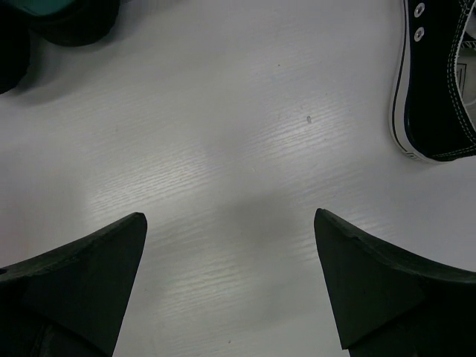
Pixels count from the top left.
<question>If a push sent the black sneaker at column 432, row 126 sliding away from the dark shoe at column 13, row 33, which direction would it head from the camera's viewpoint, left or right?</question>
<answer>right</answer>
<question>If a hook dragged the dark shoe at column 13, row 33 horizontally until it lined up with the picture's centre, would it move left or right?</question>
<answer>right</answer>
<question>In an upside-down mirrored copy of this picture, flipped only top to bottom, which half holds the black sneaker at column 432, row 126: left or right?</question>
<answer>right</answer>
